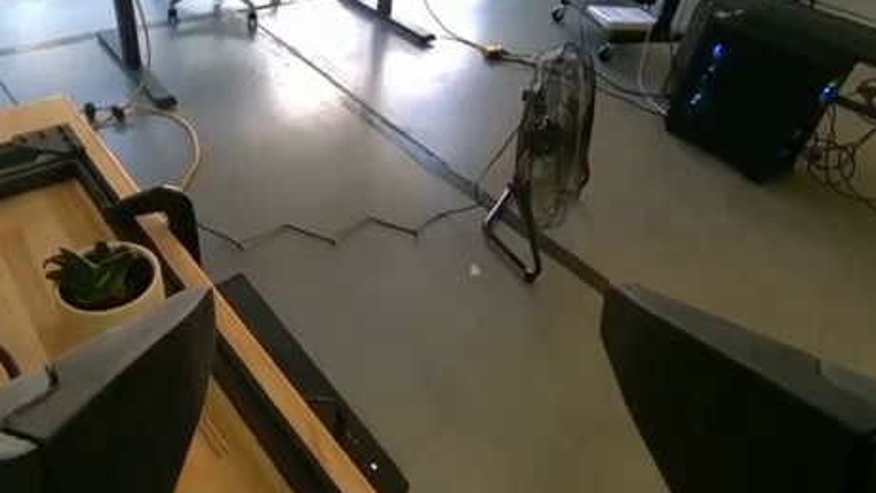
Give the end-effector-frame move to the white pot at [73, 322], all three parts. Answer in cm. 21.6 to the left / 17.8 down / 28.0 forward
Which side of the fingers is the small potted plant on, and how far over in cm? 19.5 to the left
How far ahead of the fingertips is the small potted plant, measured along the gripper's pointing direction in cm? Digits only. 29.8
